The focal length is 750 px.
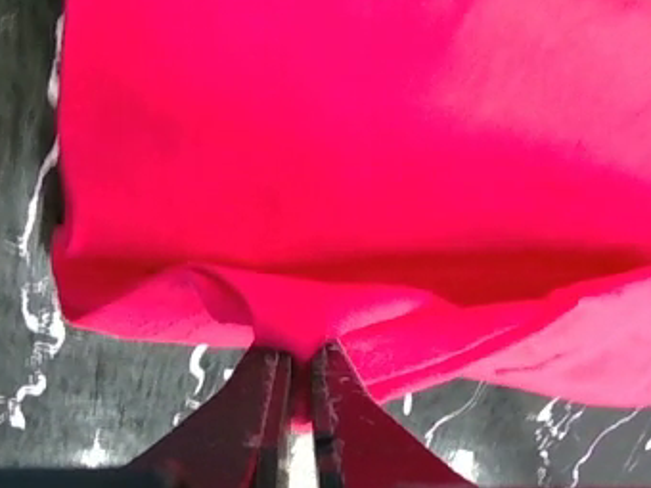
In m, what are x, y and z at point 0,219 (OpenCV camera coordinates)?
(-0.076, -0.006, 0.172)

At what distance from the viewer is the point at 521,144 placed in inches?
8.58

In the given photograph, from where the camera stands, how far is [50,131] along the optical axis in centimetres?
16.7

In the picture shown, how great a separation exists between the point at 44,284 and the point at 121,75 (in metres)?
0.056

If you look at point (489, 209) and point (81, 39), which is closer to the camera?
point (81, 39)

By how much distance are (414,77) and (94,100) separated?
0.267ft

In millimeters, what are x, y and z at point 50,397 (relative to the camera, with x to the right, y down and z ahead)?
(-75, 42, 201)

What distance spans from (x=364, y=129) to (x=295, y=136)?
19mm

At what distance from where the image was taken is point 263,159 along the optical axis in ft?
0.619

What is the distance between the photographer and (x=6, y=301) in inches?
7.21

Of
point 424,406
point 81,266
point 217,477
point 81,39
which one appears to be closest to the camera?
point 217,477

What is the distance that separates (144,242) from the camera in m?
0.185

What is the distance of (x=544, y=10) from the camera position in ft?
0.660

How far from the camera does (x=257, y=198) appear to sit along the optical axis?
192mm

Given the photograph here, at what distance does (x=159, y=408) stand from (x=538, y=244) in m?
0.126

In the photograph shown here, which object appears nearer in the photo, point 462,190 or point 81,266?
point 81,266

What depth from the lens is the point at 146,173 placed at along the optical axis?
17.9 centimetres

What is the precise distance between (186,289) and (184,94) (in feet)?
0.153

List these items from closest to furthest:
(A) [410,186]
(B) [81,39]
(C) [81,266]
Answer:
1. (B) [81,39]
2. (C) [81,266]
3. (A) [410,186]

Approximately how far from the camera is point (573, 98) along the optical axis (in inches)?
8.58

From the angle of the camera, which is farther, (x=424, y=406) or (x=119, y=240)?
(x=424, y=406)

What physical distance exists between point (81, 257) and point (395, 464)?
123 millimetres

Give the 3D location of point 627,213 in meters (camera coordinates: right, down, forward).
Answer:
(0.099, -0.010, 0.246)
